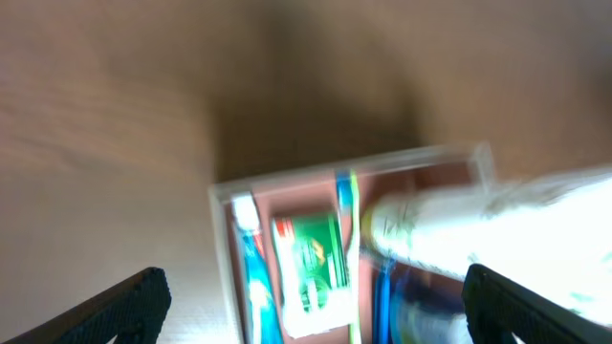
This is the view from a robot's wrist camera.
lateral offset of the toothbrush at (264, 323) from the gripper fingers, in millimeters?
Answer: I'd say 37 mm to the left.
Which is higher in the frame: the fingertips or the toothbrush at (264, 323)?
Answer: The fingertips are higher in the frame.
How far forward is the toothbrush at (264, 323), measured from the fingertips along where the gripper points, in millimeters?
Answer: 110 mm more.
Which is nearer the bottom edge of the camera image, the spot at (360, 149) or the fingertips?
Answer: The fingertips are nearer the bottom of the camera image than the spot at (360, 149).
